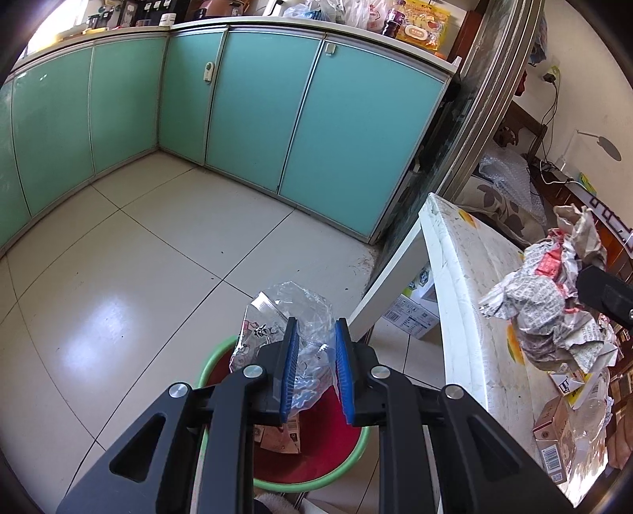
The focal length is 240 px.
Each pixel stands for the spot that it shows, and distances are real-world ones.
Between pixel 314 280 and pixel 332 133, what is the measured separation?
505mm

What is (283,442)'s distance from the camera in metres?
0.387

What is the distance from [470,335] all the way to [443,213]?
8.06 inches

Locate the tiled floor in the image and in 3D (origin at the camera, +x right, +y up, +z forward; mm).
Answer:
(139,256), at (-567, 31, 623)

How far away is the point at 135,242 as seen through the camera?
0.651 meters

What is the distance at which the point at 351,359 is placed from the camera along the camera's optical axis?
0.086m

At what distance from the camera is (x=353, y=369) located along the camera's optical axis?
81 millimetres

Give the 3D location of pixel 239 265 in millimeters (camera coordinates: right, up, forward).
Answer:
(-243, 4, 733)

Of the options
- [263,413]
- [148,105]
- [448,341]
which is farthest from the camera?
[148,105]

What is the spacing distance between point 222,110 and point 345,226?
2.379 feet

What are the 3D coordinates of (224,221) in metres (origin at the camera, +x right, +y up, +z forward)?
(-0.343, 0.167, 0.843)

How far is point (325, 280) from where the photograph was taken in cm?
79.5

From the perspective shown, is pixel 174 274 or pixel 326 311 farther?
pixel 174 274

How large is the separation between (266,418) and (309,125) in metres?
0.878

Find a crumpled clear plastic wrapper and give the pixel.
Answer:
(290, 312)

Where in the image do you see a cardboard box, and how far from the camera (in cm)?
[410,312], 69.0 cm

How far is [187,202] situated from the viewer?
85.4 centimetres

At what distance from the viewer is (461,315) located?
0.678 feet

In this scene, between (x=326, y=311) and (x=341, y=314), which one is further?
(x=341, y=314)

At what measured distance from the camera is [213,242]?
2.497 ft
